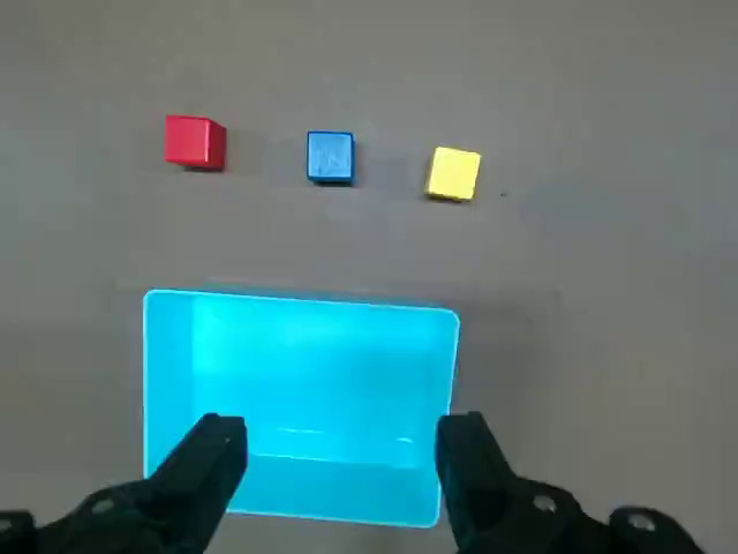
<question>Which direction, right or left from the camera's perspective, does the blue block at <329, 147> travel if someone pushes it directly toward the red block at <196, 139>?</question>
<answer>left</answer>
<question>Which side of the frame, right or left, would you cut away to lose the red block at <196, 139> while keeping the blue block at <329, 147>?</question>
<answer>left</answer>
